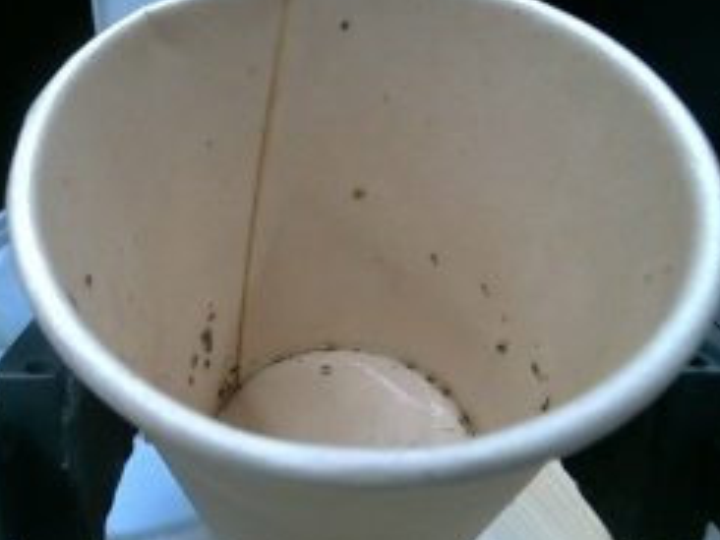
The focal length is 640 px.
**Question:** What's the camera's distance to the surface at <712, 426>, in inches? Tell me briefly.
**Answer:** It's 2.9 inches away.

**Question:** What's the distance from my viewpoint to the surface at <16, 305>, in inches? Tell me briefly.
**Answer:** 11.2 inches, roughly.

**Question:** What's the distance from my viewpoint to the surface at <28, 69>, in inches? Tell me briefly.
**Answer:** Somewhere near 47.5 inches.

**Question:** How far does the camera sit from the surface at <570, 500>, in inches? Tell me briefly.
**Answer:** It's roughly 18.3 inches from the lens.

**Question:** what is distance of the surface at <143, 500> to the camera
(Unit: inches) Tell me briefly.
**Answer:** Somewhere near 6.7 inches.

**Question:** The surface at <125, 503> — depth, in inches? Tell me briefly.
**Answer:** The depth is 6.7 inches.

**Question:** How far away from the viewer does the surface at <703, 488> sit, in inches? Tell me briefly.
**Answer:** About 3.0 inches from the camera.

